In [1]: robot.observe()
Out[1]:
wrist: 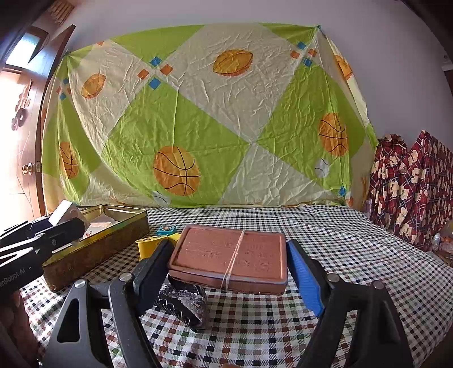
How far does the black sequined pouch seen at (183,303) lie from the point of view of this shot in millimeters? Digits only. 140
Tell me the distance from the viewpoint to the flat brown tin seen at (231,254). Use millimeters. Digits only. 103
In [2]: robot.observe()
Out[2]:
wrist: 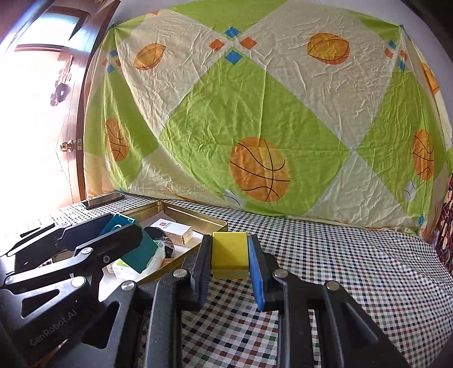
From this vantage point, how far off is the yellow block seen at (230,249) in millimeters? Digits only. 113
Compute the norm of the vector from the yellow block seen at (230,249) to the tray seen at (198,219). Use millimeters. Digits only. 243
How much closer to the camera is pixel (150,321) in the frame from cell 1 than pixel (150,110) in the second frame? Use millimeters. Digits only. 324
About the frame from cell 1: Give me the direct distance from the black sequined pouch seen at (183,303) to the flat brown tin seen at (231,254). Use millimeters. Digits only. 90
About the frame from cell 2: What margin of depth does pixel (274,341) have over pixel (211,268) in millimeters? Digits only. 29
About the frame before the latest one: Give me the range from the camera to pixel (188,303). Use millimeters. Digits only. 140
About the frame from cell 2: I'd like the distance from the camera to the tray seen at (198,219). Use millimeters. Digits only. 347
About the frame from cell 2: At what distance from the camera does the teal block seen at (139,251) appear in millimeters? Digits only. 121
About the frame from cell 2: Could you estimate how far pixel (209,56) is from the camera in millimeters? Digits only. 374
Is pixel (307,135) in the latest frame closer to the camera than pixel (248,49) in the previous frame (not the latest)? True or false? true
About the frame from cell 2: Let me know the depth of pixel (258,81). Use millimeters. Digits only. 367
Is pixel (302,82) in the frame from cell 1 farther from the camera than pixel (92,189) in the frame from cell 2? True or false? false
